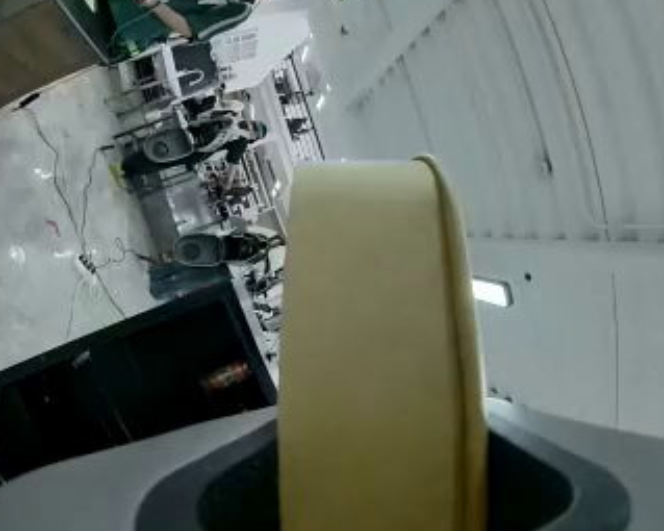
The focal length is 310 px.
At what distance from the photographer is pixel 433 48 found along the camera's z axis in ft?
6.716

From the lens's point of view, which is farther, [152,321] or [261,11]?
[261,11]

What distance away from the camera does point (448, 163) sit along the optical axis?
246.6cm

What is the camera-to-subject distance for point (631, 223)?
116.5 centimetres

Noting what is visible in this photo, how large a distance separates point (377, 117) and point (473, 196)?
161.7cm

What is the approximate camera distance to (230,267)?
2783mm

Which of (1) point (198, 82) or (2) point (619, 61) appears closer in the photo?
(2) point (619, 61)

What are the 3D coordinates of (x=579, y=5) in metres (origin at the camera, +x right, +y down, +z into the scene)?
(1.150, -1.258, 0.943)

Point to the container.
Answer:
[377,388]

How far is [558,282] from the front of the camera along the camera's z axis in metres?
1.773

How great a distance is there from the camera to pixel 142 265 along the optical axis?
2.829 metres

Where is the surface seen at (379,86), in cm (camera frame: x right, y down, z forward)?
(47.2, -190.5, 301.7)

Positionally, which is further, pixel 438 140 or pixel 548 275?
pixel 438 140

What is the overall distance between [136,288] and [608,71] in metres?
3.520

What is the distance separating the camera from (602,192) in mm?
1272

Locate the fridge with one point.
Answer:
[105, 388]

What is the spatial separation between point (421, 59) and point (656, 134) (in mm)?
1899

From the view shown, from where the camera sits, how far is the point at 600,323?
1.532 m

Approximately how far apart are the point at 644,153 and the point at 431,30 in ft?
5.839
